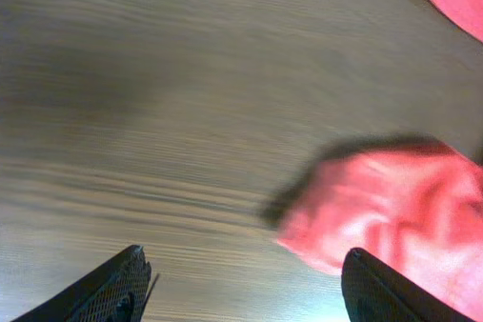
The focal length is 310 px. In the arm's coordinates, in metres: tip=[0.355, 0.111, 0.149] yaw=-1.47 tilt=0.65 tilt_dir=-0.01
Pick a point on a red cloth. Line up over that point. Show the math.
Red cloth: pixel (449, 216)
Where the gripper would land: (228, 235)
Gap right in the picture ≈ 0.179 m
Gap up in the picture ≈ 0.015 m
Picture right, in the arm's axes = (cos(yaw), sin(yaw)) = (cos(-1.47), sin(-1.47)) = (0.101, -0.995)
Picture up, in the arm's axes = (-sin(yaw), cos(yaw)) = (0.995, 0.101)
Move = gap right × picture right + gap up × picture up = 0.179 × (0.101, -0.995) + 0.015 × (0.995, 0.101) = (0.033, -0.177) m
Target = tip + move = (0.355, 0.111) + (0.033, -0.177) = (0.388, -0.066) m
Length of the move = √(0.033² + (-0.177)²) = 0.180 m
Already lined up (within 0.02 m)? 0.180 ≥ 0.02, so no
